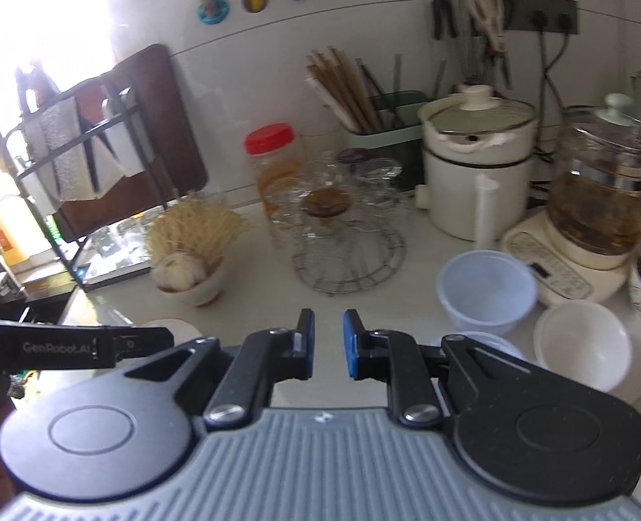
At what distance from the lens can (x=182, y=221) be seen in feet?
1.564

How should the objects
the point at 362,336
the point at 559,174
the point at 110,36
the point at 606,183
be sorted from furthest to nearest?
1. the point at 110,36
2. the point at 559,174
3. the point at 606,183
4. the point at 362,336

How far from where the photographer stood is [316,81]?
46.5 centimetres

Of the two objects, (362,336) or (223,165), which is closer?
(362,336)

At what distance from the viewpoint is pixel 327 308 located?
0.446 metres

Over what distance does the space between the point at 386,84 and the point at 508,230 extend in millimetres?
356

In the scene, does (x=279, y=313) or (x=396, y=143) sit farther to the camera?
(x=396, y=143)

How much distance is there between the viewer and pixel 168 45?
476mm

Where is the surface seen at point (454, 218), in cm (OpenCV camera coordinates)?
(20.1, -6.0, 46.8)

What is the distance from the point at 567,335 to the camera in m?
0.301

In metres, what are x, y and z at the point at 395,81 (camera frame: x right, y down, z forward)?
(0.145, -0.342, 0.558)

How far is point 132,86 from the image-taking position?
43.6 centimetres

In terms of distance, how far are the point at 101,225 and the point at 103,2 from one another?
0.474m

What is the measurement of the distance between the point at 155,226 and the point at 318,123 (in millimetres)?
345

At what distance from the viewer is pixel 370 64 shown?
21.17 inches

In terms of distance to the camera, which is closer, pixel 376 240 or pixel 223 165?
pixel 376 240

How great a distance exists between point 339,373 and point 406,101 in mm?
486

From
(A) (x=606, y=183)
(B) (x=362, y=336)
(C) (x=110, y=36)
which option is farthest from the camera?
(C) (x=110, y=36)

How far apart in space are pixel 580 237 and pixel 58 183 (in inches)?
32.62

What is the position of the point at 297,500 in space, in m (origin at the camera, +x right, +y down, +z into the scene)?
(-0.003, 0.034, 0.038)

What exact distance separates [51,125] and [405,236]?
2.083 ft

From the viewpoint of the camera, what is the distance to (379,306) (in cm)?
42.9

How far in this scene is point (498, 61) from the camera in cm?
44.5
